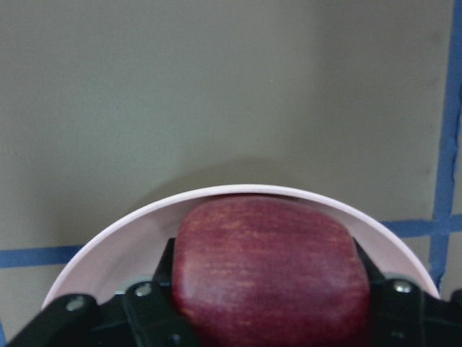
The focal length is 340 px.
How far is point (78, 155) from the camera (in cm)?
15.9
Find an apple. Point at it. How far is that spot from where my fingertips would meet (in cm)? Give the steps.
Where the fingertips would meet: at (261, 254), depth ≈ 15.9 cm
Apple: at (268, 272), depth ≈ 11.1 cm
Forward = object depth − fingertip depth = 11.1 − 15.9 = -4.8 cm
Right of the fingertips ≈ -0.1 cm
Down from the fingertips ≈ -0.6 cm
Total distance = √(forward² + right² + down²) = √((-4.8)² + (-0.1)² + (-0.6)²) = 4.8 cm
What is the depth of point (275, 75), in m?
0.153
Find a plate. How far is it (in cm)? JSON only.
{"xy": [123, 256], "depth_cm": 15.7}
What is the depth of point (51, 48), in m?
0.147
